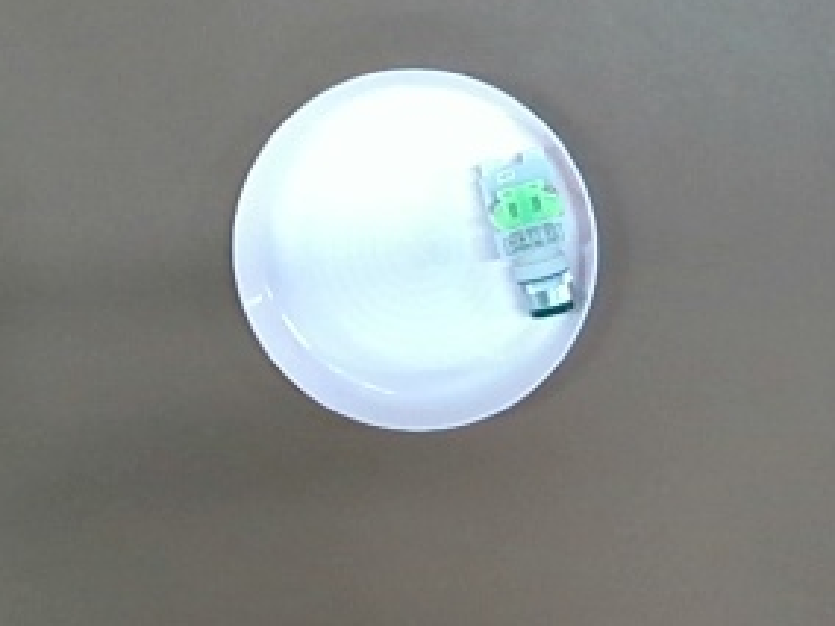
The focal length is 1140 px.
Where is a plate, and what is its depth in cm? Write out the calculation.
Position in the image: (380, 292)
Endpoints: (287, 121), (545, 378)
Apparent size = sqrt((545 - 287)**2 + (378 - 121)**2) = 364 px
True size ~ 18.4 cm
Distance = focal length * true size / apparent size = 1140 * 18.4 / 364 = 57.6 cm
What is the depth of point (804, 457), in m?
0.601
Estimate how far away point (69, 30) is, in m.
0.581
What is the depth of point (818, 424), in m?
0.599
